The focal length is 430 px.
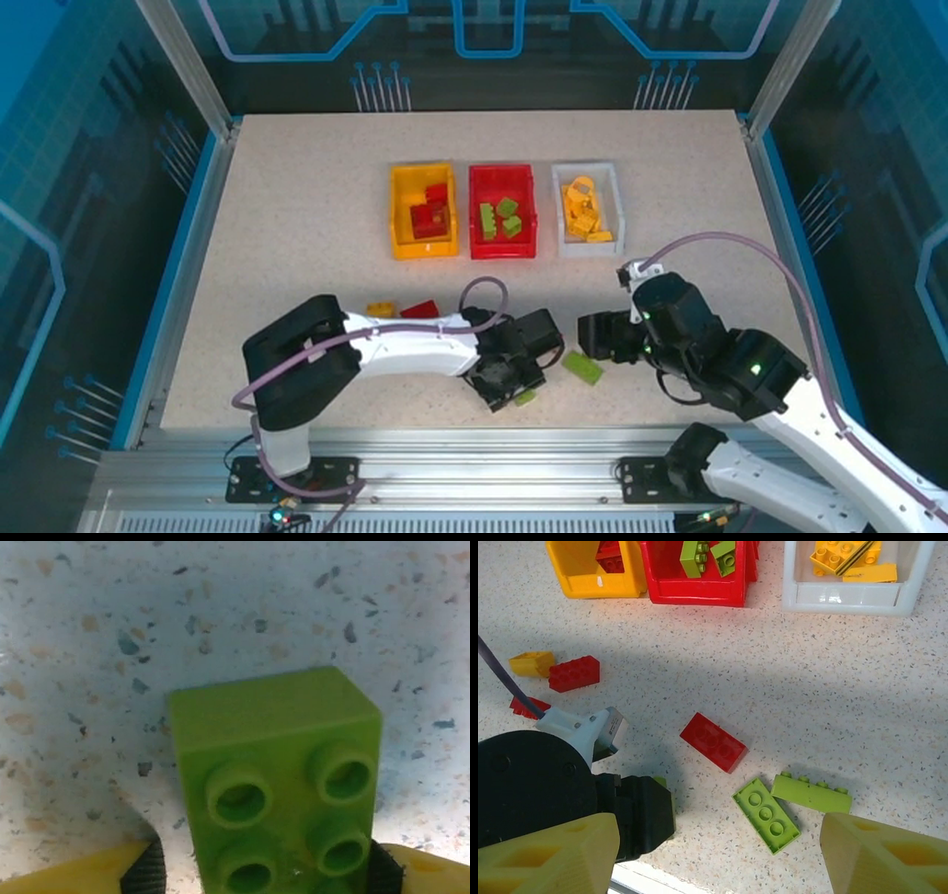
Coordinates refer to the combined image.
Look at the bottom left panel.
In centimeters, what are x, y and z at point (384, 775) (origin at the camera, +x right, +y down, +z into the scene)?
(3.4, 1.3, 9.5)

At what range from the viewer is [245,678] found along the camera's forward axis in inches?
3.02

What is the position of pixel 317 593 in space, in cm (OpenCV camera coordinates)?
(1.4, -2.1, 7.1)

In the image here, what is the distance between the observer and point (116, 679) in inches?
2.85

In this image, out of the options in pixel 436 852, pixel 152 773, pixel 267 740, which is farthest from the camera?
pixel 436 852

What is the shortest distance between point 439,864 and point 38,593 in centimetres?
8.0

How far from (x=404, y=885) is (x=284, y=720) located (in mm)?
34

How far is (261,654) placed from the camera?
7.5 cm

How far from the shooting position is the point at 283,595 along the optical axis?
7.0cm

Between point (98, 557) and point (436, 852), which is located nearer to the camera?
point (98, 557)

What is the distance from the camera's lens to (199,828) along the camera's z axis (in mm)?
67

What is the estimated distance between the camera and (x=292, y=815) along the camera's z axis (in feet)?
0.227

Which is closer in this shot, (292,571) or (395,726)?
(292,571)

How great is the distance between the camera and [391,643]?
0.079 metres

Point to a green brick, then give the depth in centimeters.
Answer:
(274,751), 6.2 centimeters

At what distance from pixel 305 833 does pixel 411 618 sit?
0.143ft

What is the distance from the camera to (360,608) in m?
0.074

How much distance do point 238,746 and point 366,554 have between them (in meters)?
0.039
